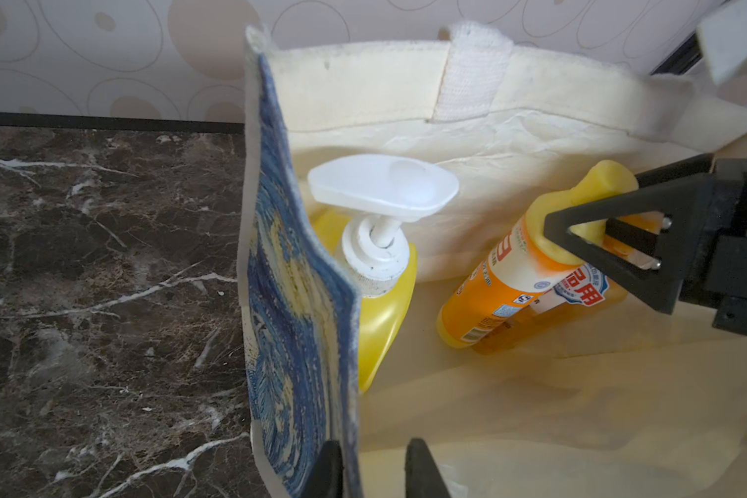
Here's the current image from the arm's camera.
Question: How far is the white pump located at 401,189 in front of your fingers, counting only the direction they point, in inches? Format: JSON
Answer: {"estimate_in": 2.2}

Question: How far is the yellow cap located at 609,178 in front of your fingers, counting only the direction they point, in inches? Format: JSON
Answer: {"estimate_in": 5.4}

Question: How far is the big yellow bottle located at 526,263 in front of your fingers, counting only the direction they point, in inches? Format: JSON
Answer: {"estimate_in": 6.0}

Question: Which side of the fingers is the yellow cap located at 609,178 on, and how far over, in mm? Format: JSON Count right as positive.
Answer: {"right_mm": 141}

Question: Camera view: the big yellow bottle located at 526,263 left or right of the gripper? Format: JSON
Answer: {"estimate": "right"}

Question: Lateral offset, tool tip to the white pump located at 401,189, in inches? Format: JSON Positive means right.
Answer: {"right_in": 0.4}

